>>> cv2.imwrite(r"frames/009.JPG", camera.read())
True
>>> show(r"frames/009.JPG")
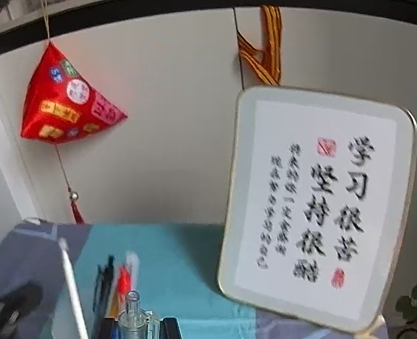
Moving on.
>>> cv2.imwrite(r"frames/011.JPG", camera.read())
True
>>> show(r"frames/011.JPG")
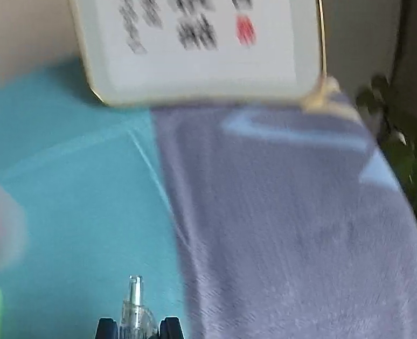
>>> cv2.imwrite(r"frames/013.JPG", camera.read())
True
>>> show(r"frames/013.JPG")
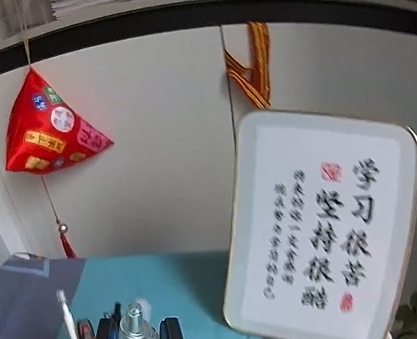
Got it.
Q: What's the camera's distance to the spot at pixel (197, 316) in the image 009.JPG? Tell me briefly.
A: Depth: 34.7 centimeters.
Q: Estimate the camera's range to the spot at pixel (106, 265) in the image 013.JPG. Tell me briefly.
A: Approximately 46.7 centimeters.
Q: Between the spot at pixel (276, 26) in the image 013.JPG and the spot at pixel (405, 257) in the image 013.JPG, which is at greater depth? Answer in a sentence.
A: The spot at pixel (276, 26) in the image 013.JPG is more distant.
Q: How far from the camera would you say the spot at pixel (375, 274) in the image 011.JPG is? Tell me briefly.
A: Close to 16.7 centimeters.
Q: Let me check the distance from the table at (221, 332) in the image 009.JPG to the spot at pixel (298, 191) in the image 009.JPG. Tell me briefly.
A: About 17.0 centimeters apart.
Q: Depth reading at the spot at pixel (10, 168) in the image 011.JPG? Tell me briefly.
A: 26.5 centimeters from the camera.
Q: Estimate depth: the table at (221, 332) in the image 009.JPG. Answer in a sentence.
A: It's roughly 32.6 centimeters from the lens.
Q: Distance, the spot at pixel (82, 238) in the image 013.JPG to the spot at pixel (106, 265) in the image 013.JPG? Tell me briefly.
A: Straight line: 28.9 centimeters.
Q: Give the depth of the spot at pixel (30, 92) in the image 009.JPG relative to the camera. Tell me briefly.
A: Approximately 52.3 centimeters.
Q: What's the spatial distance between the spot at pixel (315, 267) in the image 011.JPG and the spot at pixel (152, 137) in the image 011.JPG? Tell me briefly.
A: ~15.1 centimeters
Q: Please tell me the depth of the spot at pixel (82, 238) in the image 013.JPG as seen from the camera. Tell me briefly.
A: 72.0 centimeters.
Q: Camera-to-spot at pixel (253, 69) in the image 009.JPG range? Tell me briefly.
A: Approximately 57.4 centimeters.
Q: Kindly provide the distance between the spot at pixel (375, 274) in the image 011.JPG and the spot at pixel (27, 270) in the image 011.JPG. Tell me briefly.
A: 22.5 centimeters or so.
